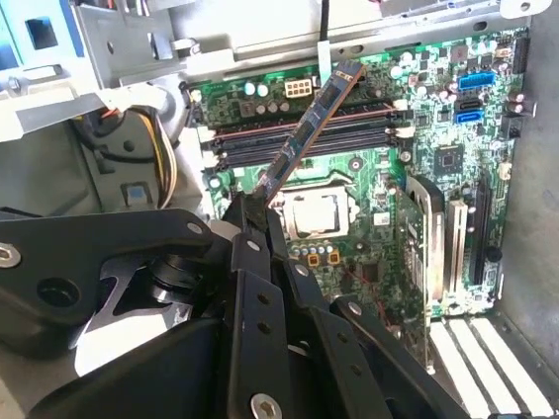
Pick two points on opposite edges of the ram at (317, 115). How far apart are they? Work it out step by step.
Physical span: about 6.4 cm
Edge pixels: (260, 197), (355, 61)
Span in pixels = sqrt((355 - 260)^2 + (197 - 61)^2) = 166 px
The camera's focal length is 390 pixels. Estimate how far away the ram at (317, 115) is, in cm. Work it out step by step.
Distance = focal length * physical span / span in pixels = 390 * 6.4 / 166 = 15.0 cm
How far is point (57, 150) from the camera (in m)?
0.311
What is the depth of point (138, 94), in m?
0.284
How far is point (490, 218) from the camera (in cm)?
32.8
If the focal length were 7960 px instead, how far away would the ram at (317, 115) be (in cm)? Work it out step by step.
Distance = focal length * physical span / span in pixels = 7960 * 6.4 / 166 = 306.9 cm
